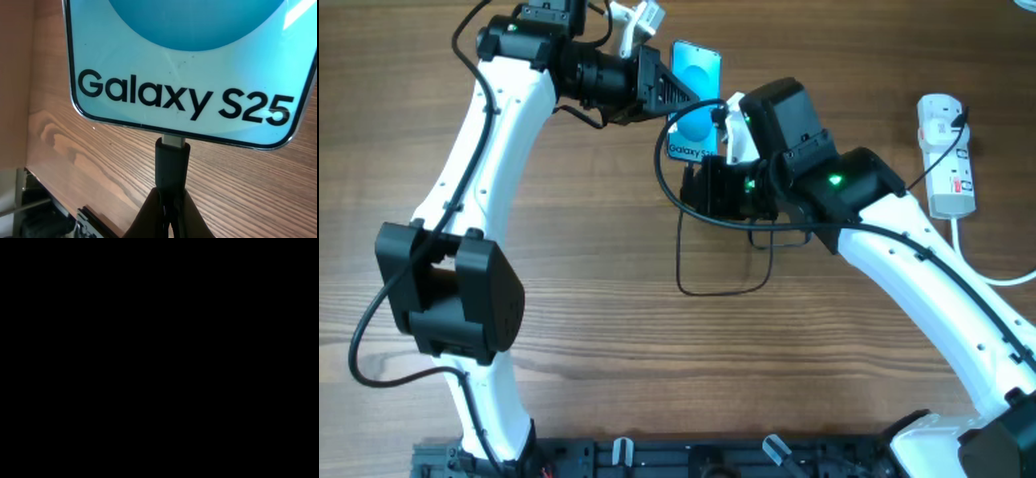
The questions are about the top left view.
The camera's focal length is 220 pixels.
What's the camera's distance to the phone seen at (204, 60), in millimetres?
57
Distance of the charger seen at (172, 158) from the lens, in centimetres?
7.8
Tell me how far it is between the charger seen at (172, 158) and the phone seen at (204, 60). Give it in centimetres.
3.8
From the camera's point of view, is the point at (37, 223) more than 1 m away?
Yes.
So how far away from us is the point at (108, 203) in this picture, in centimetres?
47.1
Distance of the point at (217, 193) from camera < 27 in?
Yes.
